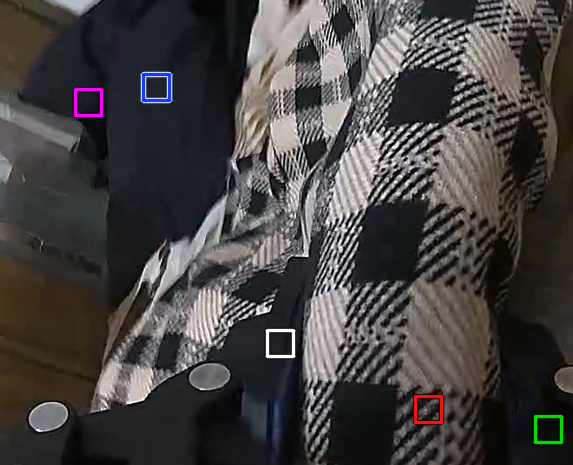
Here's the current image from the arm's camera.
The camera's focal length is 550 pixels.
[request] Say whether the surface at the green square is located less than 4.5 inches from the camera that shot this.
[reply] Yes.
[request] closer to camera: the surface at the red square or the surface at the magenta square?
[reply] The surface at the red square.
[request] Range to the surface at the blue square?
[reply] 21.5 inches.
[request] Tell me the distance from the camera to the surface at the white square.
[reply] 3.9 inches.
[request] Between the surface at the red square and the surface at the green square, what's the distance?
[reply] 0.8 inches.
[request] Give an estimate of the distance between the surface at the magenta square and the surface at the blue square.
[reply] 5.9 inches.
